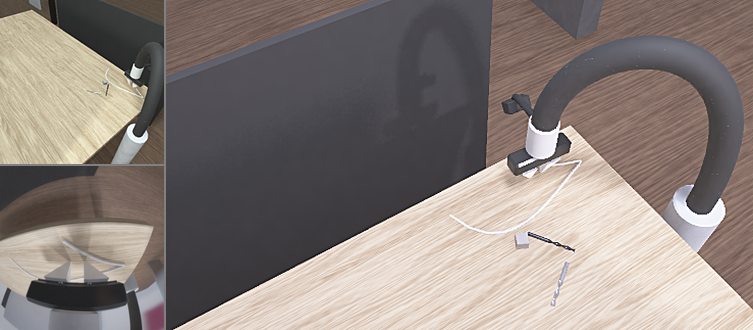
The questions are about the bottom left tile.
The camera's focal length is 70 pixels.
* **the spot at 116,191 z-depth:** 55.3 cm
* **the spot at 130,184 z-depth:** 46.4 cm
* **the spot at 37,199 z-depth:** 60.2 cm
